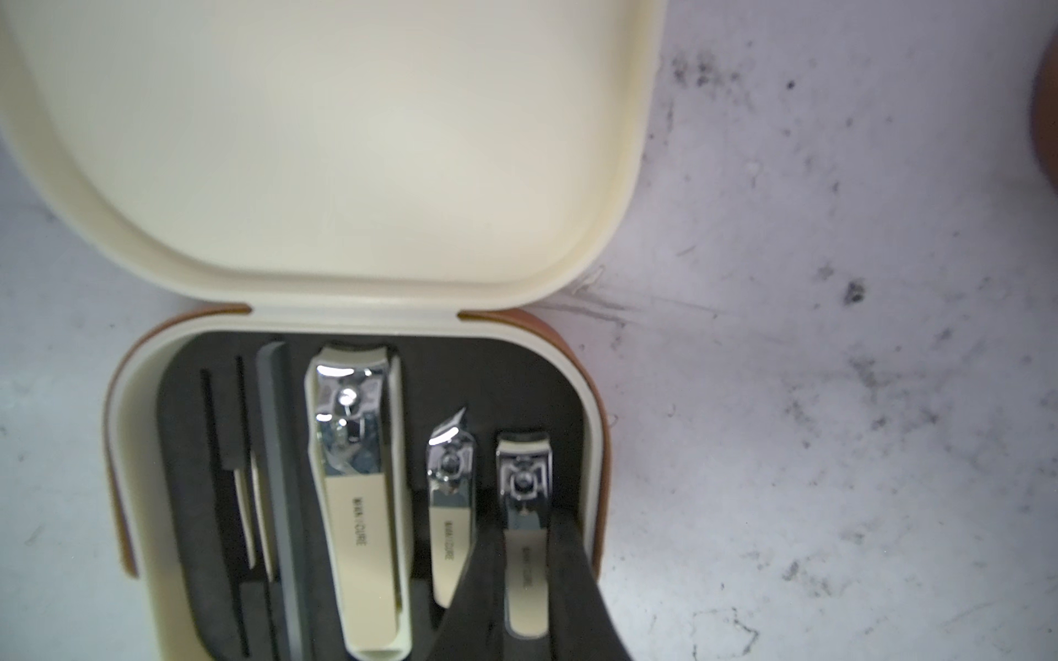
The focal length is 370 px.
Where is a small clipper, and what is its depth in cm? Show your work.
Location: (449, 453)
Endpoints: (429, 507), (473, 508)
Apparent size = sqrt((473 - 429)^2 + (508 - 507)^2) = 44 px
Actual size ≈ 1.1 cm
Depth = focal length * actual size / apparent size = 370 * 1.1 / 44 = 9.3 cm
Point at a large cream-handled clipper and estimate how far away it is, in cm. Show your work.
Location: (350, 379)
Endpoints: (320, 506), (409, 500)
Apparent size = sqrt((409 - 320)^2 + (506 - 500)^2) = 89 px
Actual size ≈ 2.0 cm
Depth = focal length * actual size / apparent size = 370 * 2.0 / 89 = 8.3 cm
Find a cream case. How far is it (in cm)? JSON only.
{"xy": [361, 168], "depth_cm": 6.8}
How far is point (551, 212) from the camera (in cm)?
7.1
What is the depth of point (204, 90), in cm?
6.3
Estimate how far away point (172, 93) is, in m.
0.063
